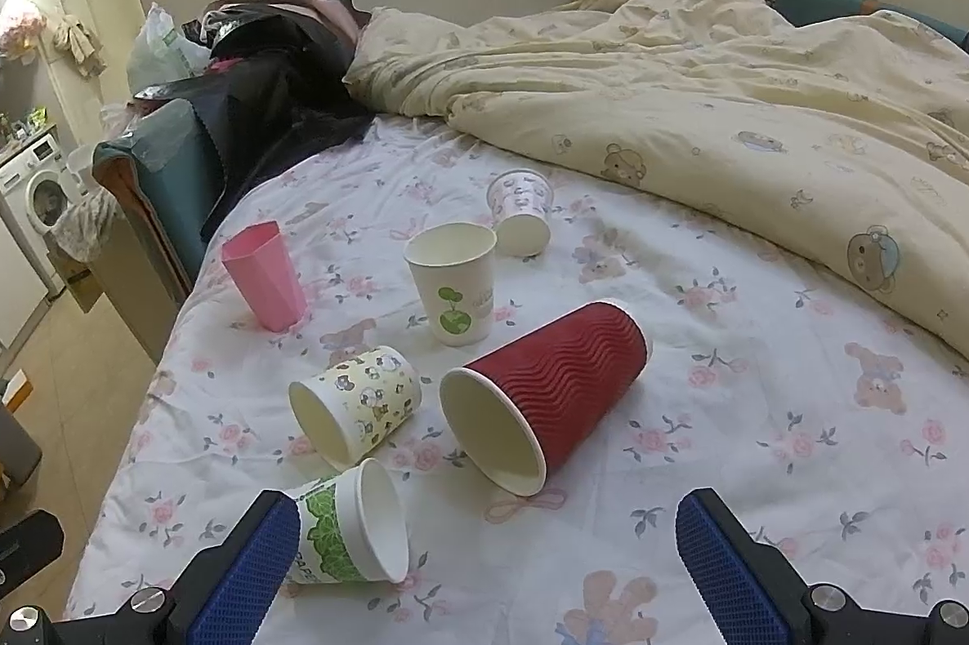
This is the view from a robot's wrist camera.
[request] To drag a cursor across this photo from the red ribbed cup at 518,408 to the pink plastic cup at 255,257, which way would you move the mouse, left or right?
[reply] Left.
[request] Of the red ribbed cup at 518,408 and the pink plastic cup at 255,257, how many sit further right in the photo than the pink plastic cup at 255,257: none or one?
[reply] One.
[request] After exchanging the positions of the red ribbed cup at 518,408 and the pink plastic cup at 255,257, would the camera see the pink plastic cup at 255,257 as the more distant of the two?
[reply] No.
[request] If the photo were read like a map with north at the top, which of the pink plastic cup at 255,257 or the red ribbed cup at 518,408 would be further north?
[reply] The pink plastic cup.
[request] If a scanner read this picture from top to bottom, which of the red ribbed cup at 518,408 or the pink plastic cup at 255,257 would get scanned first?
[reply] The pink plastic cup.
